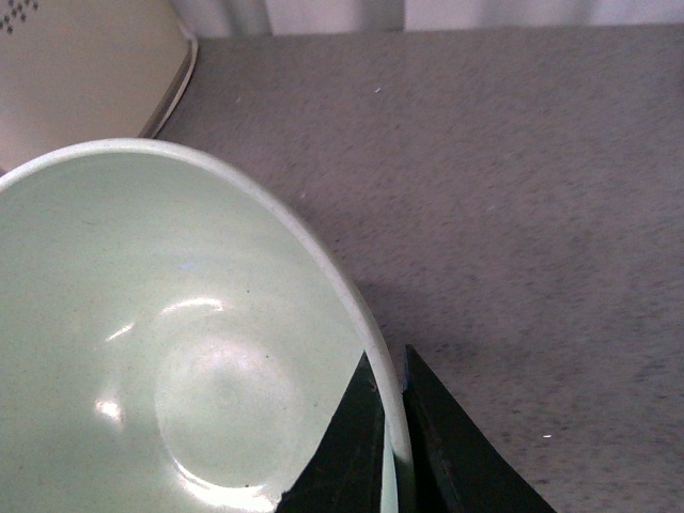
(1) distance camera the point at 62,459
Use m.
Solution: Roughly 0.140 m from the viewpoint.
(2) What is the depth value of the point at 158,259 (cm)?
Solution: 13.5 cm or so.
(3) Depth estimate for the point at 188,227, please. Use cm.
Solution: Approximately 12.2 cm.
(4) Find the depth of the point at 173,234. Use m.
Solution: It's roughly 0.127 m from the lens.
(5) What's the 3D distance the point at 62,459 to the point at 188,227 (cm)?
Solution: I get 9.2 cm.
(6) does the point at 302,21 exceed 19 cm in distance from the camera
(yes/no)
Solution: Yes.
